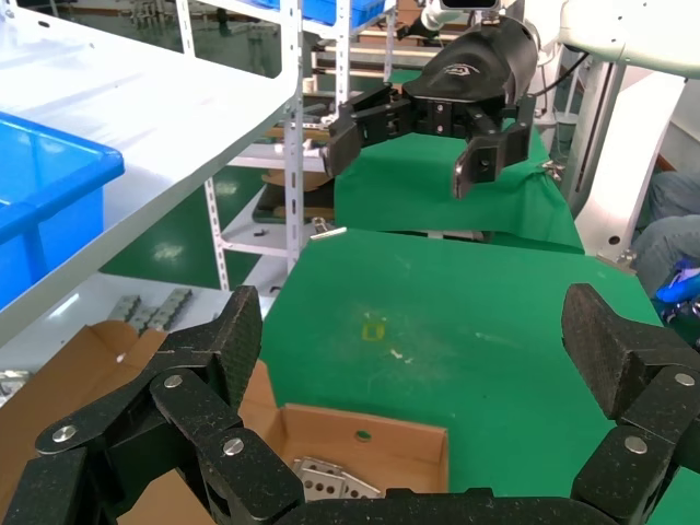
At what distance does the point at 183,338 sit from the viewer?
0.419ft

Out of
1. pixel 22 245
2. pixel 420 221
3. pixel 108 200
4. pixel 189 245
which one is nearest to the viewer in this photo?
pixel 22 245

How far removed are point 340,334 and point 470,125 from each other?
16.46 inches

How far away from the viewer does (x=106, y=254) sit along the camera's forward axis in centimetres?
36.1

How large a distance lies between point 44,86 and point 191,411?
652 millimetres

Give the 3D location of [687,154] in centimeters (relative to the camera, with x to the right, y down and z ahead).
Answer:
(236.0, -75.6, 318.1)

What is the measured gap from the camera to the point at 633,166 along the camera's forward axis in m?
1.682

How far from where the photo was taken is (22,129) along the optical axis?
344 millimetres

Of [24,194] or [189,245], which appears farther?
[189,245]

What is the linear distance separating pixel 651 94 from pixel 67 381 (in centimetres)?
183.4

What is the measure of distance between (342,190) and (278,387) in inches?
35.61

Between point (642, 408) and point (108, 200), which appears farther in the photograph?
point (108, 200)

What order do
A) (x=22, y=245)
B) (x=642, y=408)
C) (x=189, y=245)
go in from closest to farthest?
(x=642, y=408) → (x=22, y=245) → (x=189, y=245)

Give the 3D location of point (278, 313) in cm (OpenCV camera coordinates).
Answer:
(-10.7, 7.7, 72.4)

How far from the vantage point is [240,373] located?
133 millimetres

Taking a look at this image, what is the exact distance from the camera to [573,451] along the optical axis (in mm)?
537

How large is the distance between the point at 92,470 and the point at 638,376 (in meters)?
0.121

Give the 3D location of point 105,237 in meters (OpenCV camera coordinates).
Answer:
(-0.179, -0.018, 0.358)

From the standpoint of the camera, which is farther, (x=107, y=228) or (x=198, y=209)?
(x=198, y=209)

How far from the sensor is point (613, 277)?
80.5cm

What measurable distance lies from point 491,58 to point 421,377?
40.8 centimetres

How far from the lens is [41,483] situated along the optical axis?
0.270 feet

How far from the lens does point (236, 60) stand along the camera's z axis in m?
4.585
